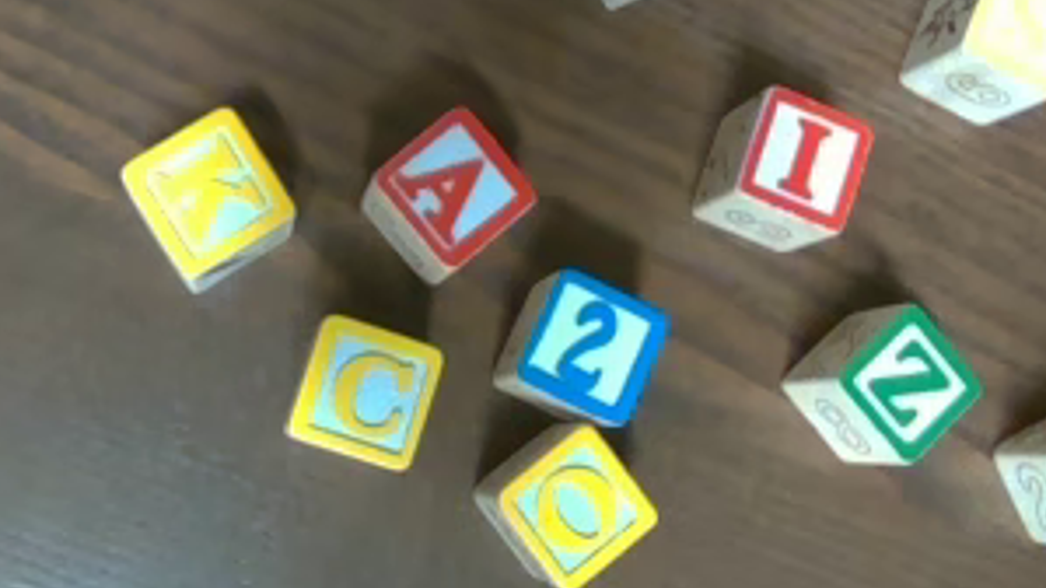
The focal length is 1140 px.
1. If a caption for this image read 'the blue-framed block at (613, 320) is on the right, the yellow block at (372, 372) is on the left', would the caption contain an error?
No.
2. If the blue-framed block at (613, 320) and the yellow block at (372, 372) swapped places, on which side of the yellow block at (372, 372) would the blue-framed block at (613, 320) then be in the image, left or right?
Left.
